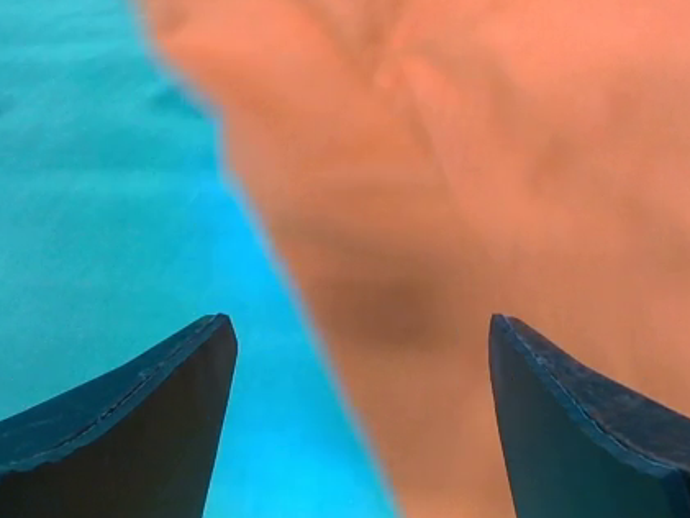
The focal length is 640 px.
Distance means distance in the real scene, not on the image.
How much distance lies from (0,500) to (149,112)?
17.5cm

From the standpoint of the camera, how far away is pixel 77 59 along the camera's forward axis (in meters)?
0.223

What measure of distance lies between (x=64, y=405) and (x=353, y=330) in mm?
124

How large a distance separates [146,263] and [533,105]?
0.138 meters

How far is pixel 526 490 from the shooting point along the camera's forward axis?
11.2 centimetres

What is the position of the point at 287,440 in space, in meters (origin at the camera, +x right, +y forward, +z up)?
(-0.019, 0.220, -0.062)

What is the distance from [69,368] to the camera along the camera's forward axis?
0.772ft

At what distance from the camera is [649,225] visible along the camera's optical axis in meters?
0.188

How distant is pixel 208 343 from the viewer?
13.4 centimetres

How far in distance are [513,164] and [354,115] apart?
5.2 cm

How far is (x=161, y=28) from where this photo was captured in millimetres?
215

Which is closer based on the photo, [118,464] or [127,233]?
[118,464]

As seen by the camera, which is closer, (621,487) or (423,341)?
(621,487)

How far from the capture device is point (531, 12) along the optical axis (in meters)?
0.189

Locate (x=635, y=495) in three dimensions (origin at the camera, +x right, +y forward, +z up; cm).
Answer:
(3.0, 6.4, -2.4)

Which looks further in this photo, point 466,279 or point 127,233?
point 127,233

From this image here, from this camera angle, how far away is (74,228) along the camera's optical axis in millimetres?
229

